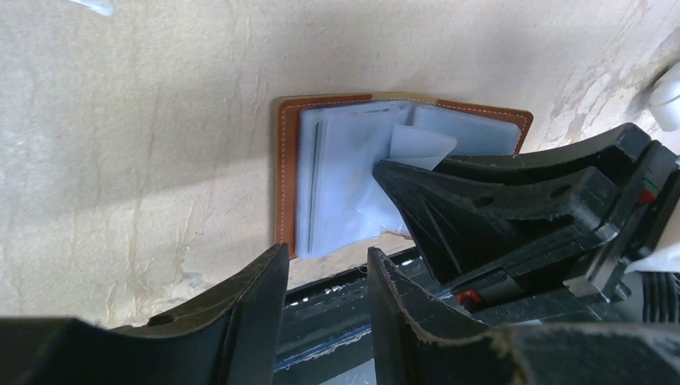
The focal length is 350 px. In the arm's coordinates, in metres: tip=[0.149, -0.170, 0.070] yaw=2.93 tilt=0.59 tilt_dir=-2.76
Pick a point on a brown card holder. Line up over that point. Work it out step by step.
Brown card holder: at (289, 106)
Going straight down, the gripper lands at: (277, 190)
Error right in the image ≈ 0.009 m
Error up in the image ≈ 0.047 m
Image right, in the arm's axes = (cos(yaw), sin(yaw)) = (cos(2.93), sin(2.93)) = (-0.978, 0.210)
Image up, in the arm's axes = (-sin(yaw), cos(yaw)) = (-0.210, -0.978)
Move = error right * image right + error up * image up = 0.009 * (-0.978, 0.210) + 0.047 * (-0.210, -0.978) = (-0.019, -0.044) m
Goal = tip + move = (0.149, -0.170) + (-0.019, -0.044) = (0.130, -0.214) m
Length of the move = sqrt((-0.019)^2 + (-0.044)^2) = 0.048 m
Already lined up (within 0.02 m)? 0.048 >= 0.02, so no
